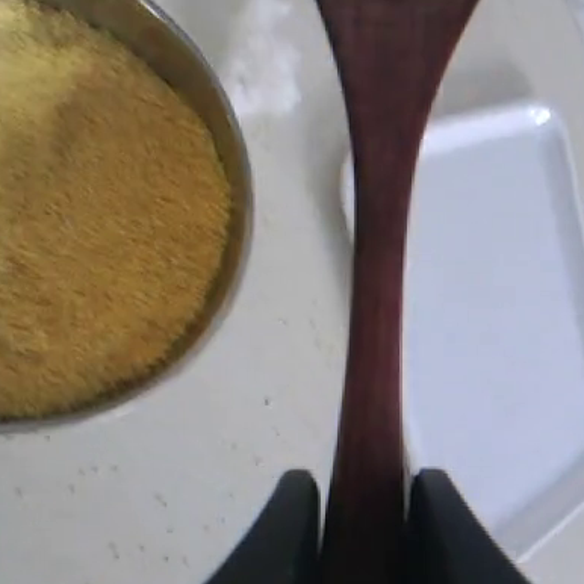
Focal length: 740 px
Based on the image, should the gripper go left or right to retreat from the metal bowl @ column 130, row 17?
right

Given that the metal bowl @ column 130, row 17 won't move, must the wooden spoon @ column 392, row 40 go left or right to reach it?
left

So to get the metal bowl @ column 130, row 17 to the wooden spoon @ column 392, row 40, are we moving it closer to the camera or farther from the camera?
closer

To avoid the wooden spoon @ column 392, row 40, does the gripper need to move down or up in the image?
down

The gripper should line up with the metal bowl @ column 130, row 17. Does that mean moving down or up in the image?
up

